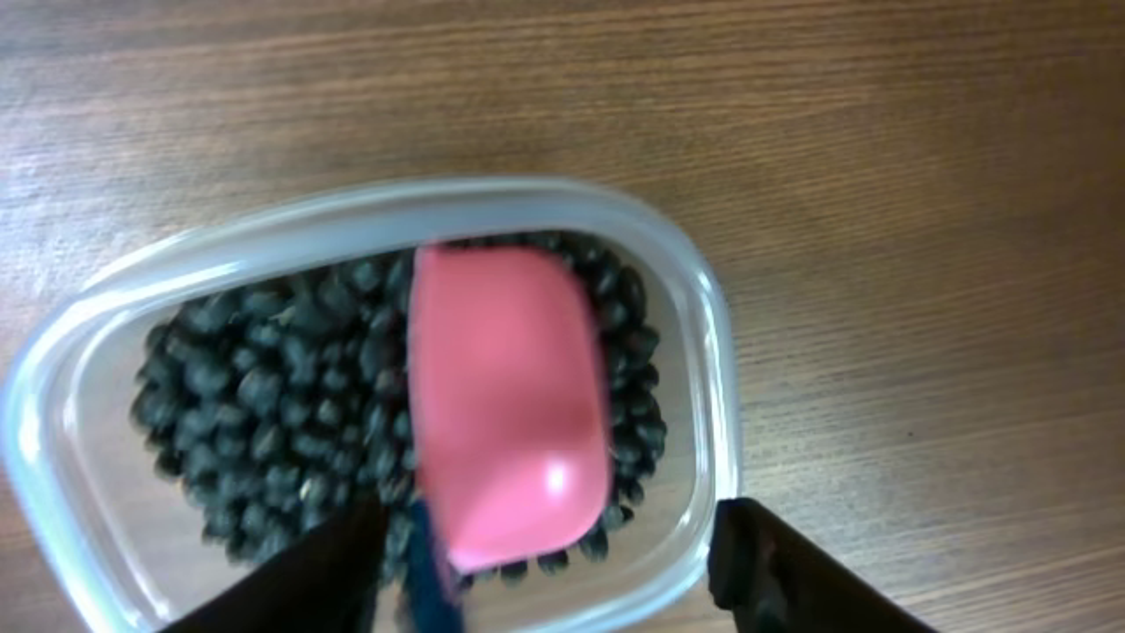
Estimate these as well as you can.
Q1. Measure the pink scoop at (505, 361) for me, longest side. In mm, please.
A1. Roughly 69 mm at its longest.

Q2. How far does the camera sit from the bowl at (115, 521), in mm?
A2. About 135 mm.

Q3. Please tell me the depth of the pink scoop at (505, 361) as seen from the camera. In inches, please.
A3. The depth is 4.8 in.

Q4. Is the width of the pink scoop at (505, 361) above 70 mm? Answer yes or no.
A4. No

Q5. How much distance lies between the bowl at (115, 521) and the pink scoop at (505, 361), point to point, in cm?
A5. The distance is about 10.4 cm.

